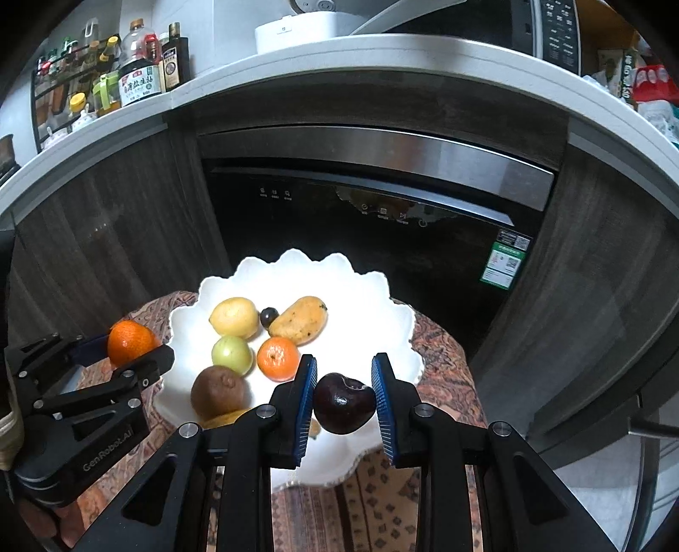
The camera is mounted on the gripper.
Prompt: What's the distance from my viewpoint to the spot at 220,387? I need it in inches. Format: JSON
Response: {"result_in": 8.5}

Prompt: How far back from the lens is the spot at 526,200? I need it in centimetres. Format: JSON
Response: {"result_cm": 23.2}

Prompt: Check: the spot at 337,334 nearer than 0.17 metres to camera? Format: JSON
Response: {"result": false}

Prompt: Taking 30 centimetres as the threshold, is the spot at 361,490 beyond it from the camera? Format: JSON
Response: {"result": false}

